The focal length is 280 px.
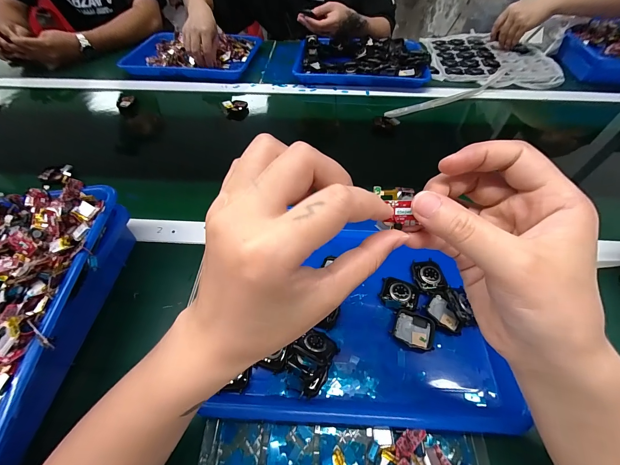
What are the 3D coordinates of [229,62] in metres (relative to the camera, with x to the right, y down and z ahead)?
(-0.222, -0.470, 0.777)

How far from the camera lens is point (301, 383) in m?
0.28

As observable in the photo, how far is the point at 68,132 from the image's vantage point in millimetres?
1048

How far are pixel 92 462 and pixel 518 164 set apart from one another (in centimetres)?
31.0

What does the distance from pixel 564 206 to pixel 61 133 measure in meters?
1.39

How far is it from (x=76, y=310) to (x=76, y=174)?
3.721 feet

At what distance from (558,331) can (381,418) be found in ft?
0.66

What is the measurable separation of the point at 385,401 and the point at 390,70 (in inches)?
26.50

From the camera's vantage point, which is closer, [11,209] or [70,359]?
[70,359]

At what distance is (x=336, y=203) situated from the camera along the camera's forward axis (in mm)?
111

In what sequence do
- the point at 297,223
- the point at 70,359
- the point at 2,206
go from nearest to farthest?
1. the point at 297,223
2. the point at 70,359
3. the point at 2,206

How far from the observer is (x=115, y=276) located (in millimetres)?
372

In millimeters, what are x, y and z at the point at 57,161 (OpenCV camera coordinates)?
(-921, -260, 1026)

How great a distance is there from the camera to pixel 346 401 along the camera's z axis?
0.28 m

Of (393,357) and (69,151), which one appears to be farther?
(69,151)

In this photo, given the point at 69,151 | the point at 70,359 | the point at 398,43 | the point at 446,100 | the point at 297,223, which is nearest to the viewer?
the point at 297,223

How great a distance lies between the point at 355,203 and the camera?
0.12 meters

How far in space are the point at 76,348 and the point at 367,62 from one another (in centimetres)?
79.0

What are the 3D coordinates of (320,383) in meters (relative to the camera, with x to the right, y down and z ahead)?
(0.011, 0.152, 0.284)

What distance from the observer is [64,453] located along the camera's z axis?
0.635ft

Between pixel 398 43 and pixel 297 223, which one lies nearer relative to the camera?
pixel 297 223

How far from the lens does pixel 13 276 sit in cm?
29.7

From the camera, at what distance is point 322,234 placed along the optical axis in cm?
11.2
